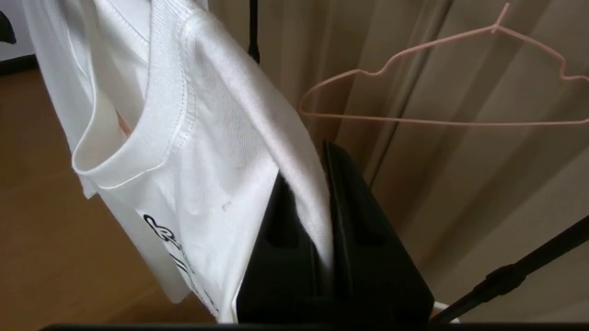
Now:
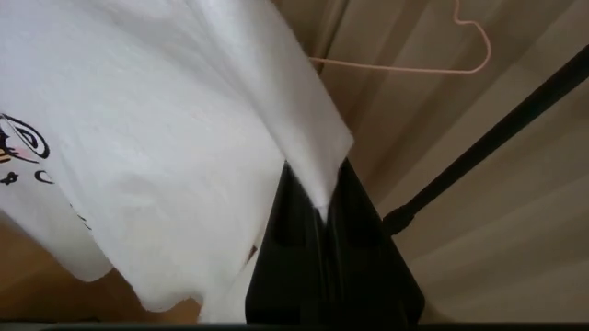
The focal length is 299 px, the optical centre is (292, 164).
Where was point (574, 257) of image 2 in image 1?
out of view
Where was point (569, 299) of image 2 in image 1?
out of view
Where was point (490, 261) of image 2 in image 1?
out of view
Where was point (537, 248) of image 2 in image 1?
out of view
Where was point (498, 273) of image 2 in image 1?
out of view
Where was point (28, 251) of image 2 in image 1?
[136, 280]
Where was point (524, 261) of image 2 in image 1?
out of view
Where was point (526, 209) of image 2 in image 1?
out of view
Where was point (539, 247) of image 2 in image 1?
out of view
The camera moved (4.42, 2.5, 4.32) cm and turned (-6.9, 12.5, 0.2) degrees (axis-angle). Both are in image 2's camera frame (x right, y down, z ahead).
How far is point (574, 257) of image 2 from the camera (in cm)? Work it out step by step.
Match in image 1: out of view, so can't triangulate
Depth ≈ 62.5 cm
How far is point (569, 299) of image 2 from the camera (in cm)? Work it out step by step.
Match in image 1: out of view, so can't triangulate
Depth ≈ 68.1 cm
